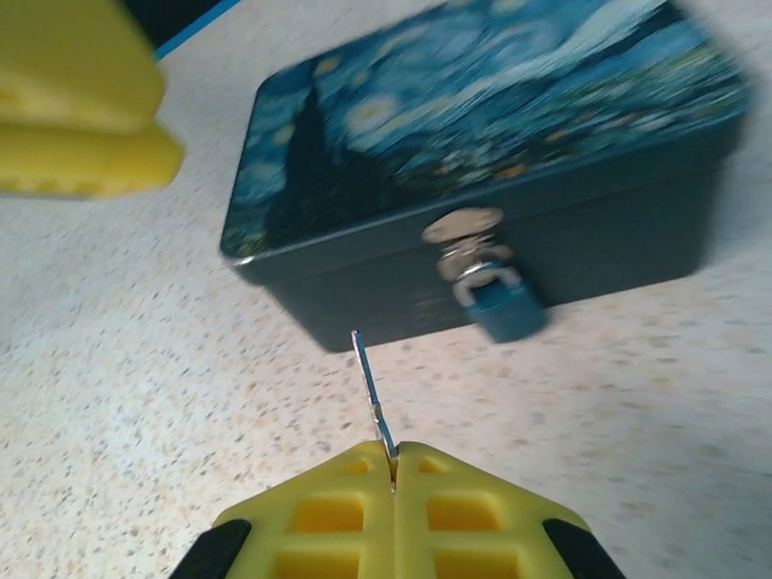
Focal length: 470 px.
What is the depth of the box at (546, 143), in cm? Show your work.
Physical span: about 16.9 cm
Endpoints: (226, 214), (747, 99)
Span in the image = sqrt((747 - 226)^2 + (214 - 99)^2) = 534 px
Distance = focal length * physical span / span in the image = 470 * 16.9 / 534 = 14.9 cm
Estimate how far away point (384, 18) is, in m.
0.403
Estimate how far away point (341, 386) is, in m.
0.209
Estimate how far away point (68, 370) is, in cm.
28.4
